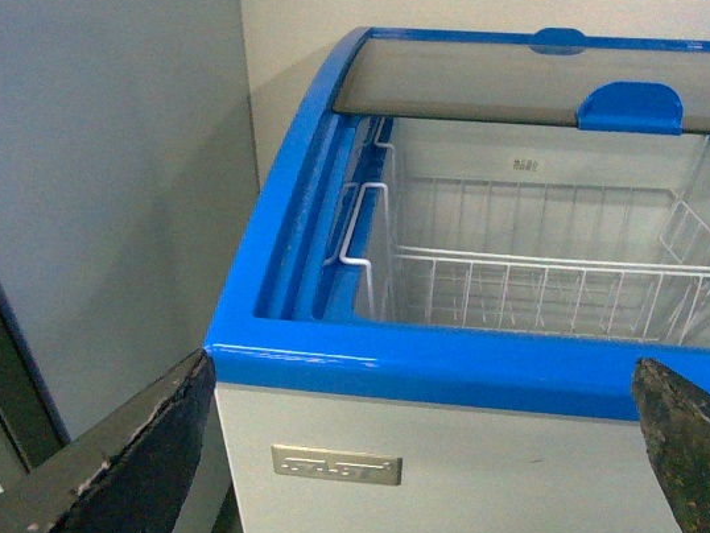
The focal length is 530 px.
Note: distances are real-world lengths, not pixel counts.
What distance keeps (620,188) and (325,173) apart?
526 mm

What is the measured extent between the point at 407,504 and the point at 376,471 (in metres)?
0.030

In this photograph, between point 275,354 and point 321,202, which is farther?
point 321,202

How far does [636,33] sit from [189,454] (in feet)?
2.628

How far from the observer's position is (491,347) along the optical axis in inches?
9.14

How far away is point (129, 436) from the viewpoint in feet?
0.244

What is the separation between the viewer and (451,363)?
22.7 centimetres

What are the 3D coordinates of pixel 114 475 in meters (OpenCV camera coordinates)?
(-0.031, 0.027, 0.069)

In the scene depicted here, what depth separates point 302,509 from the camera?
0.981ft

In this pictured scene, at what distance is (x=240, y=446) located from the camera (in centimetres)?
27.6

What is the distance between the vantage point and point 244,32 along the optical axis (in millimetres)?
786

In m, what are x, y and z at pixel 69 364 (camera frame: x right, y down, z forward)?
(-0.246, 0.085, 0.462)

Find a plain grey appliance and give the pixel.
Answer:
(99, 137)

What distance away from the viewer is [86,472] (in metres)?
0.068

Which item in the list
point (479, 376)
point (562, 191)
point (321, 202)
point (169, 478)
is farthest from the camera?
point (562, 191)

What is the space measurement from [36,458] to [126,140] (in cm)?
29.2

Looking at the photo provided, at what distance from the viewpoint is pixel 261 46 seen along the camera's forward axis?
79.1 centimetres

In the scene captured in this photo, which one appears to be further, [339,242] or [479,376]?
[339,242]
